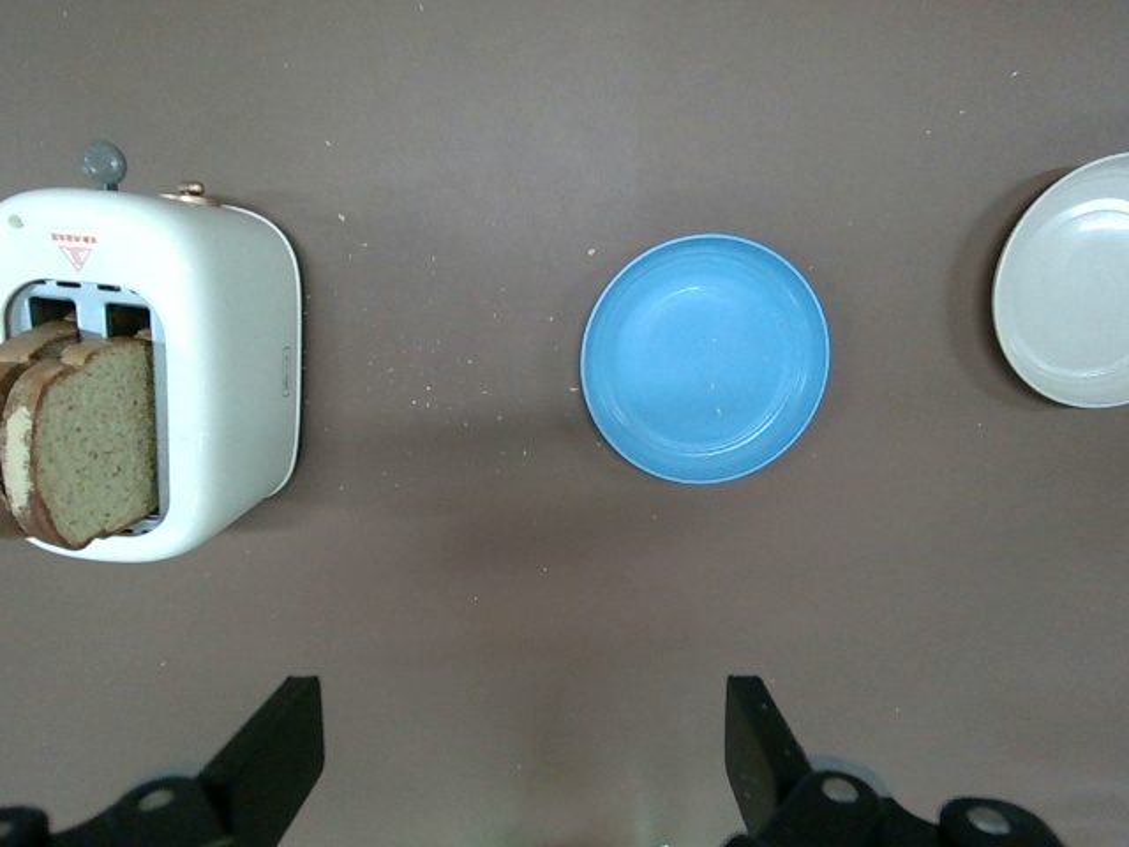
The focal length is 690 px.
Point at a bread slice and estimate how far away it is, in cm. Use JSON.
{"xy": [80, 422], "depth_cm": 35.6}
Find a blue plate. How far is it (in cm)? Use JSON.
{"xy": [708, 348], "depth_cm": 55.7}
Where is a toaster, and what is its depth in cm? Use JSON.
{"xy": [182, 265], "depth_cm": 38.5}
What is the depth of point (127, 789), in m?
0.644
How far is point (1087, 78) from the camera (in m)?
0.524
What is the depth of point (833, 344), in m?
0.566
